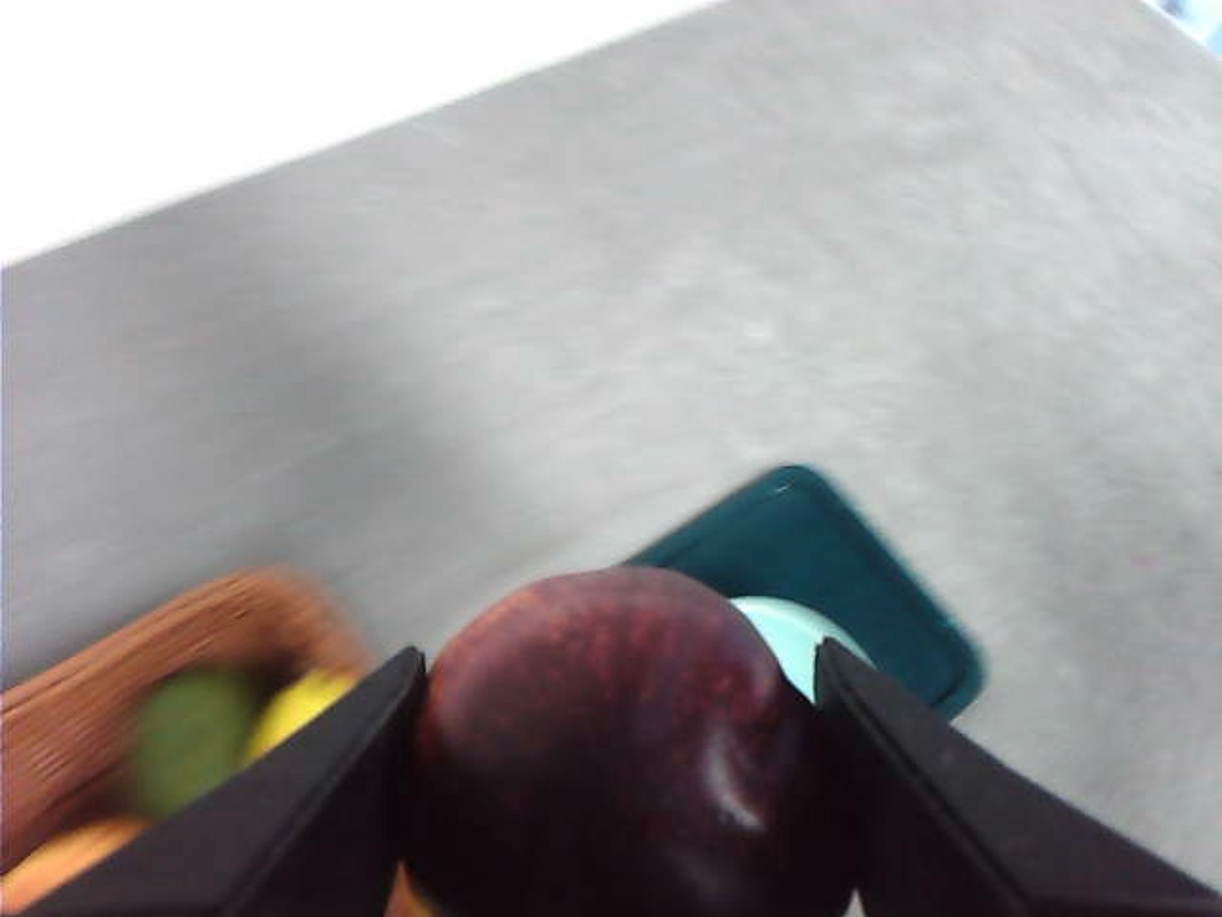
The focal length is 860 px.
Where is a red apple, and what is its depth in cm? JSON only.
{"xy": [617, 749], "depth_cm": 9.0}
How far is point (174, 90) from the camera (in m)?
0.486
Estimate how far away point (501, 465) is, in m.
0.500
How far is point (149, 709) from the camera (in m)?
0.357
